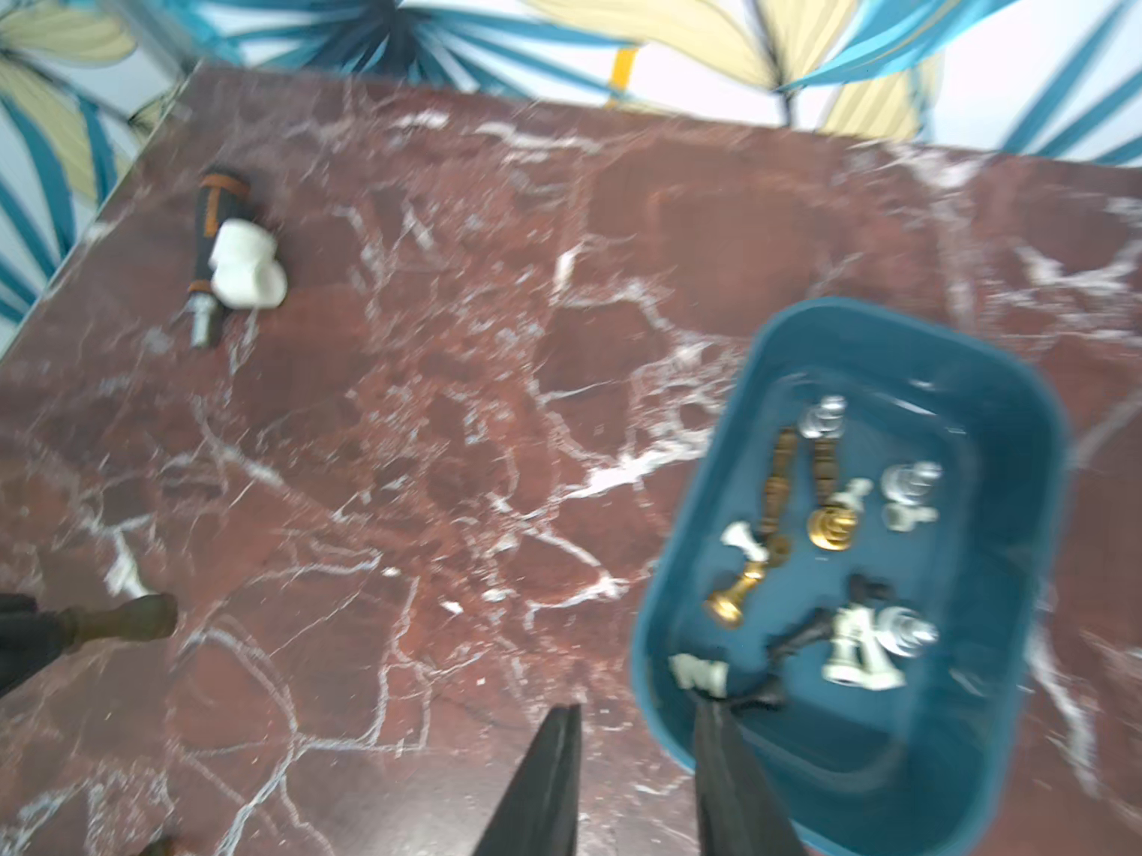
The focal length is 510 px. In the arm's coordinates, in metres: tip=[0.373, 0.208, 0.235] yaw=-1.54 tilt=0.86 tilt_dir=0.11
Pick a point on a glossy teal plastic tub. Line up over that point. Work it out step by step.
Glossy teal plastic tub: pixel (884, 767)
Spot straight below the gripper: (667, 693)
Gap right in the image: about 0.114 m
Gap up in the image: about -0.034 m
Image right, in the arm's axes = (cos(yaw), sin(yaw)) = (cos(-1.54), sin(-1.54)) = (0.031, -1.000)
Image up, in the arm's axes = (-sin(yaw), cos(yaw)) = (1.000, 0.031)
Move = gap right * image right + gap up * image up = 0.114 * (0.031, -1.000) + (-0.034) * (1.000, 0.031) = (-0.030, -0.115) m
New position = tip + move = (0.373, 0.208) + (-0.030, -0.115) = (0.343, 0.093) m
Distance to move = sqrt((-0.030)^2 + (-0.115)^2) = 0.119 m
Lined up to begin with (within 0.02 m)? 0.119 >= 0.02, so no
